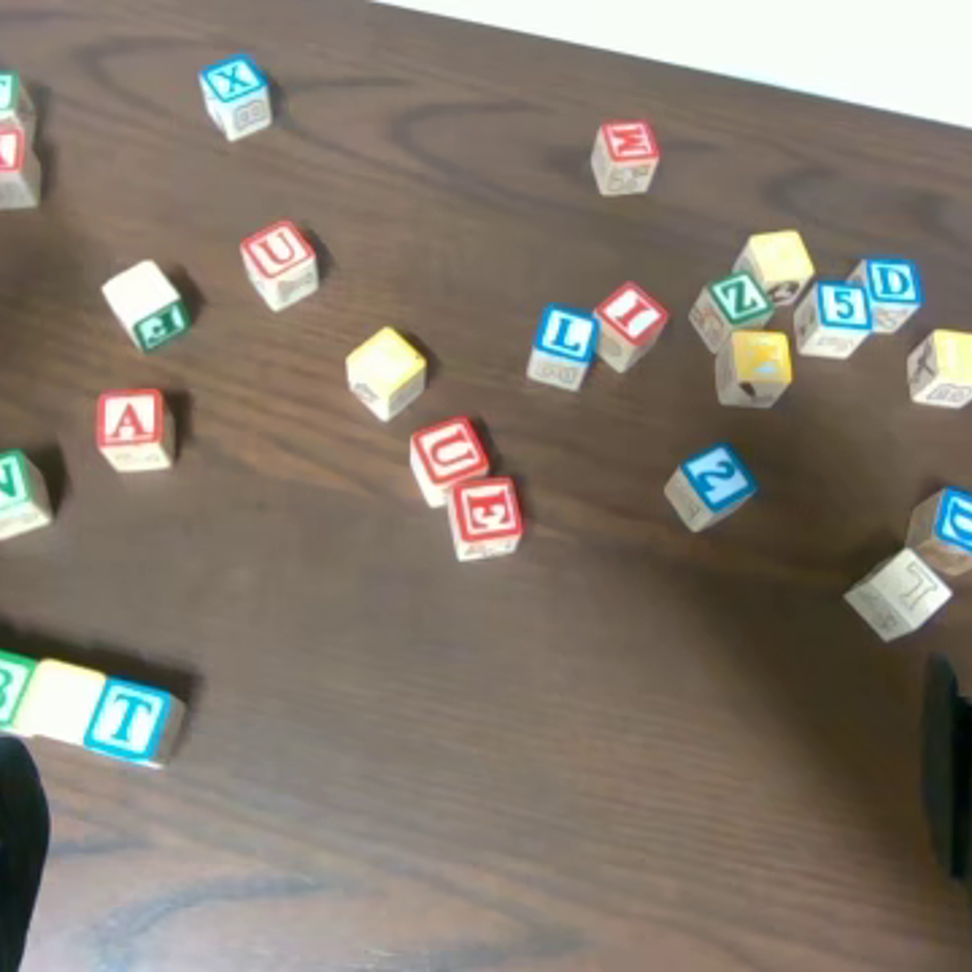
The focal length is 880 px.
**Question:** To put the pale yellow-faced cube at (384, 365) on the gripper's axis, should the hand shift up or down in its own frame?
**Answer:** down

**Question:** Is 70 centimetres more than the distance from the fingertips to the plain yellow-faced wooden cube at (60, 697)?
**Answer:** yes

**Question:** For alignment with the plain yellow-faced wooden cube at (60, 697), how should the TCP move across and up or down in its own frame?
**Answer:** left: 17.4 centimetres, down: 16.8 centimetres

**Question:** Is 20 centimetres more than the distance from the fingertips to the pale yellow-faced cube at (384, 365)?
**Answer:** no

